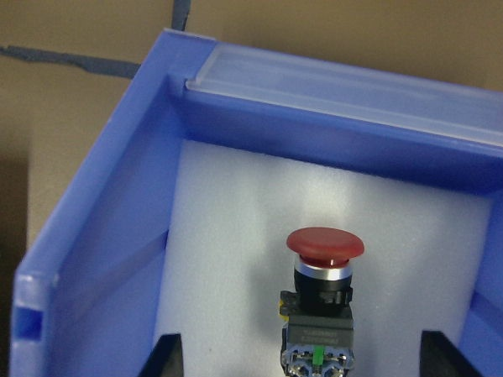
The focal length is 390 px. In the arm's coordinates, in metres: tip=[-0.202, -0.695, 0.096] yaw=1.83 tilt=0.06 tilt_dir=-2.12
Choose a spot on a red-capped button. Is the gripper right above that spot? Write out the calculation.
Red-capped button: at (322, 247)
Spot straight below the gripper: (297, 317)
Gap right in the image ≈ 0.012 m
Gap up in the image ≈ 0.033 m
Image right, in the arm's axes = (cos(yaw), sin(yaw)) = (cos(1.83), sin(1.83)) = (-0.256, 0.967)
Image up, in the arm's axes = (-sin(yaw), cos(yaw)) = (-0.967, -0.256)
Move = gap right * image right + gap up * image up = 0.012 * (-0.256, 0.967) + 0.033 * (-0.967, -0.256) = (-0.035, 0.003) m
New position = tip + move = (-0.202, -0.695) + (-0.035, 0.003) = (-0.237, -0.692) m
Distance to move = sqrt((-0.035)^2 + 0.003^2) = 0.035 m
Lined up (within 0.02 m)? 0.035 >= 0.02, so no
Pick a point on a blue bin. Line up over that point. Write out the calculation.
Blue bin: at (88, 279)
Spot straight below the gripper: (297, 317)
Gap right in the image ≈ -0.074 m
Gap up in the image ≈ 0.034 m
Image right, in the arm's axes = (cos(yaw), sin(yaw)) = (cos(1.83), sin(1.83)) = (-0.256, 0.967)
Image up, in the arm's axes = (-sin(yaw), cos(yaw)) = (-0.967, -0.256)
Move = gap right * image right + gap up * image up = -0.074 * (-0.256, 0.967) + 0.034 * (-0.967, -0.256) = (-0.014, -0.080) m
New position = tip + move = (-0.202, -0.695) + (-0.014, -0.080) = (-0.216, -0.775) m
Distance to move = sqrt((-0.014)^2 + (-0.080)^2) = 0.081 m
Lined up before moving (within 0.02 m)? 0.081 >= 0.02, so no
